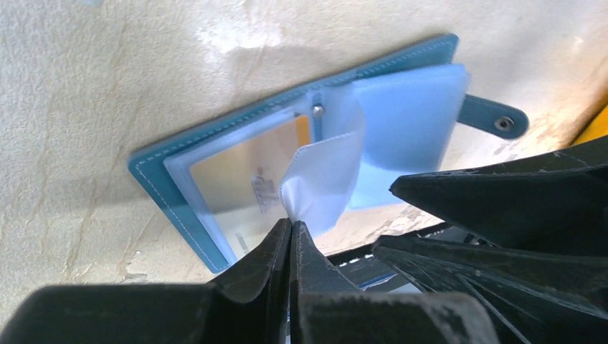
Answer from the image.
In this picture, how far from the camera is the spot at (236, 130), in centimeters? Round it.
13
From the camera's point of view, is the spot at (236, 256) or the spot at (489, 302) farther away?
spot at (236, 256)
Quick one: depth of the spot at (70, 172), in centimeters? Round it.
11
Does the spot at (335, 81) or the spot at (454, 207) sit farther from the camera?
spot at (454, 207)
